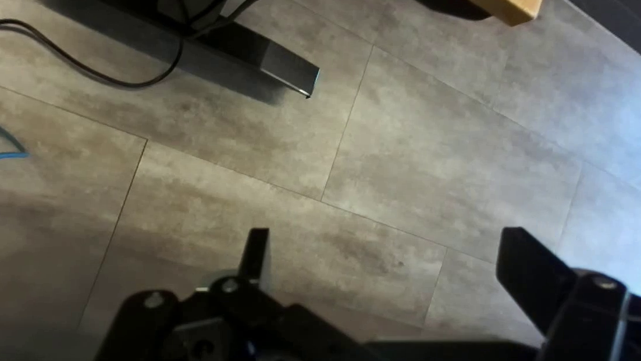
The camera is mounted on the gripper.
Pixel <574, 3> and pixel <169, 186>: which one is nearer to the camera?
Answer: pixel <169, 186>
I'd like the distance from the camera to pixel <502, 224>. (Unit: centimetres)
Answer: 139.0
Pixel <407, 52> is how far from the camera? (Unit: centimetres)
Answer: 122.2
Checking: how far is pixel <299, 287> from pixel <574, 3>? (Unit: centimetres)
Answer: 130.9
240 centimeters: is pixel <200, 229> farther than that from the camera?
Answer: No.
